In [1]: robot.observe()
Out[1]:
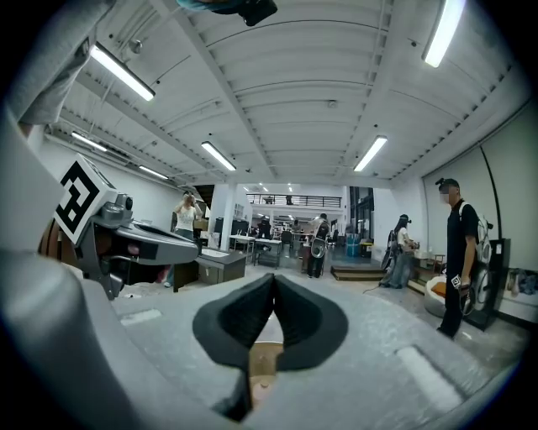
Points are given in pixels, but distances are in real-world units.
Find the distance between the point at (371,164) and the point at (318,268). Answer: The Euclidean distance from the point at (371,164) to the point at (318,268) measures 3.04 metres.
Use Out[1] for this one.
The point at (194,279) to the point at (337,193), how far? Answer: The distance from the point at (194,279) to the point at (337,193) is 5.52 metres.
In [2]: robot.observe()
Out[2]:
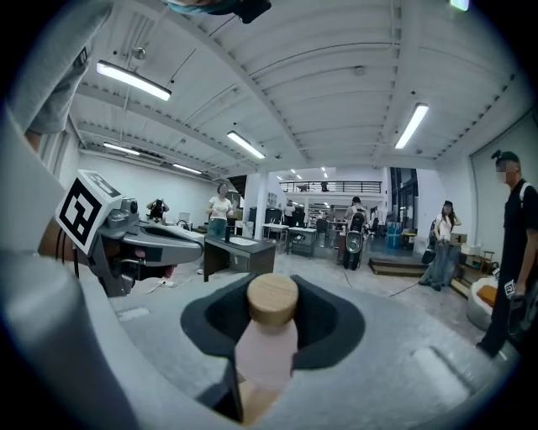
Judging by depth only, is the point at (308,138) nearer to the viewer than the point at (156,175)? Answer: yes
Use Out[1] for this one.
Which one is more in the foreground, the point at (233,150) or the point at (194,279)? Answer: Measured from the camera, the closer of the point at (233,150) and the point at (194,279) is the point at (194,279).
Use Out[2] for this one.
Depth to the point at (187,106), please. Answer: The camera sees the point at (187,106) at a depth of 1.68 metres.
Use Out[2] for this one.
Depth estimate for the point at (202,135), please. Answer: The distance from the camera to the point at (202,135) is 2.68 metres.
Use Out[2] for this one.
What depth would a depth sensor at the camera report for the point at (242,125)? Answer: The point at (242,125) lies at roughly 2.38 metres from the camera.
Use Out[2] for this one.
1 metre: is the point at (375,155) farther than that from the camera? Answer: yes
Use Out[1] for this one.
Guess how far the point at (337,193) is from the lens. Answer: The photo places the point at (337,193) at a depth of 5.03 metres.
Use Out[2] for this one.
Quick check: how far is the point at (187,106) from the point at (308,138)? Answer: The distance of the point at (187,106) from the point at (308,138) is about 2.61 metres.
